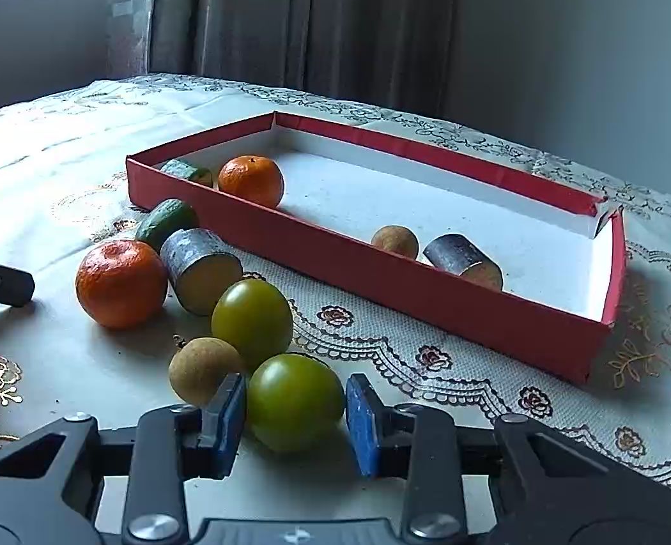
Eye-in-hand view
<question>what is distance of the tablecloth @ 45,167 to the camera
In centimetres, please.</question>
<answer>36.8 centimetres.</answer>
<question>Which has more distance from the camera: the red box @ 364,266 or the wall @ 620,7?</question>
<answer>The wall.</answer>
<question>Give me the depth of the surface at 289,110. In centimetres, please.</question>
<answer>59.0 centimetres.</answer>
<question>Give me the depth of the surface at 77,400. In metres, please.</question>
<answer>0.164 metres.</answer>
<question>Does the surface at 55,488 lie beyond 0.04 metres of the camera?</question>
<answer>Yes.</answer>
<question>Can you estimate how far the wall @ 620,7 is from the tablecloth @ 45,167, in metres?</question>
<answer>1.178 metres.</answer>
